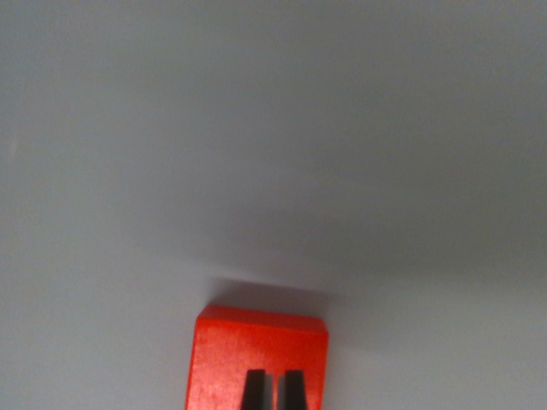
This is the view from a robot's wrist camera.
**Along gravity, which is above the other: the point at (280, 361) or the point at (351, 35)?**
the point at (280, 361)

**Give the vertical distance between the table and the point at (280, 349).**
2 cm

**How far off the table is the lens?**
19 cm

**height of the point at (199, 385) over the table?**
2 cm

